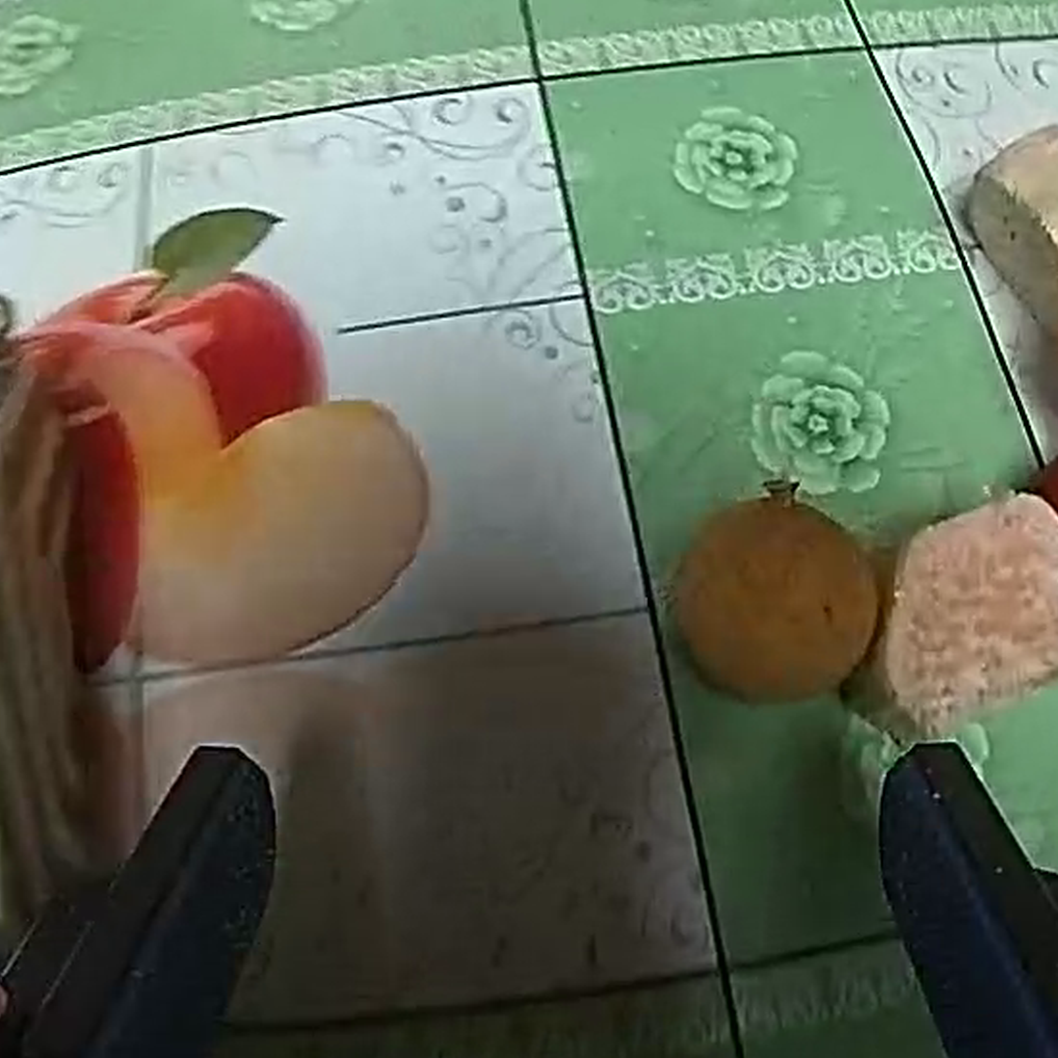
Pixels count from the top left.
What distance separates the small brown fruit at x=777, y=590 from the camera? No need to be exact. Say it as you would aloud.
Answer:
One hundred thirty-two millimetres
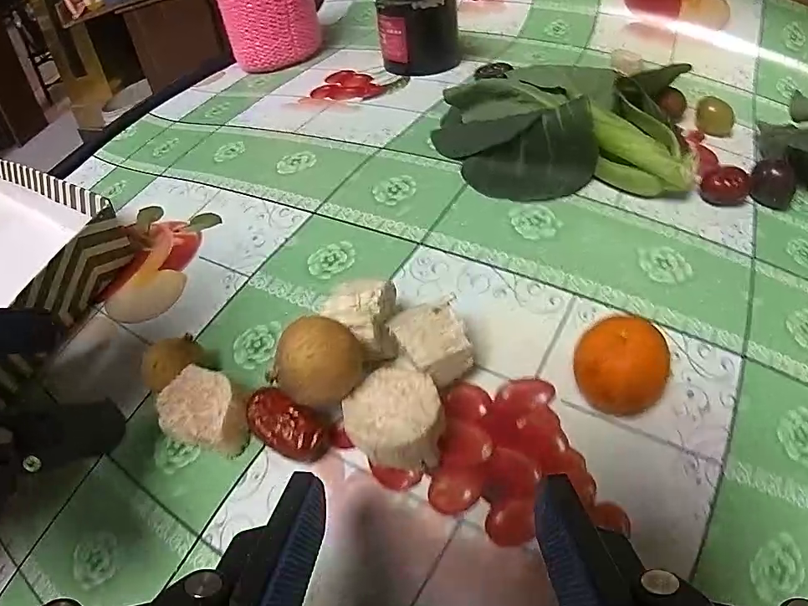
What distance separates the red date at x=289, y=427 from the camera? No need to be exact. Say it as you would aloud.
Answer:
One hundred forty-eight millimetres
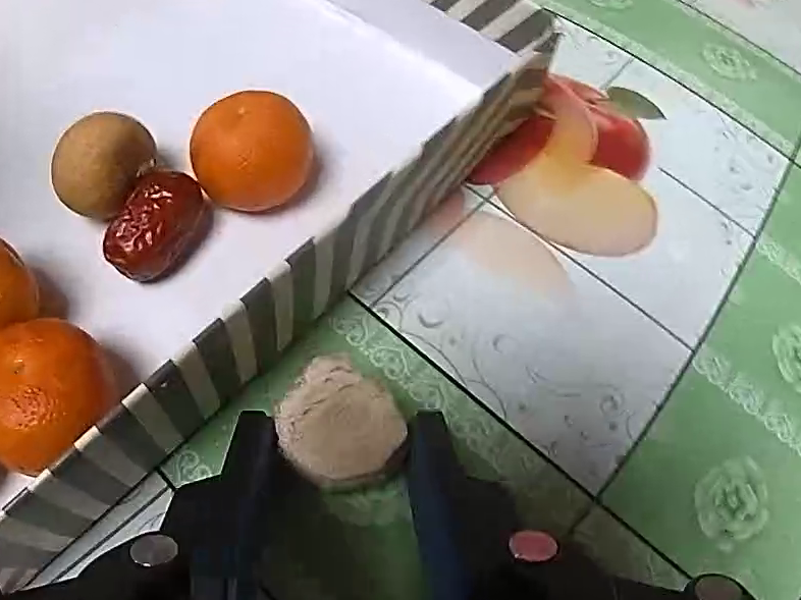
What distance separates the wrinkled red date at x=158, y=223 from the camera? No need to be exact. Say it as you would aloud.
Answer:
One hundred forty-one millimetres
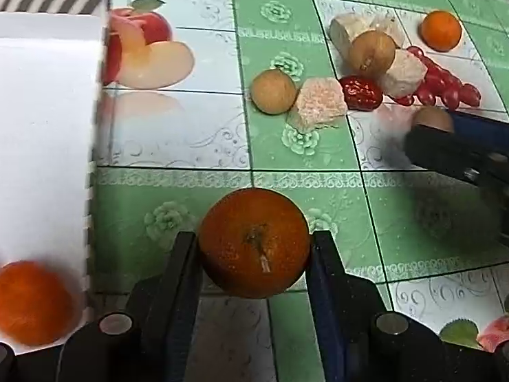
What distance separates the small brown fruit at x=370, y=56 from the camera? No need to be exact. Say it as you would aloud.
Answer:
Two hundred twenty-four millimetres
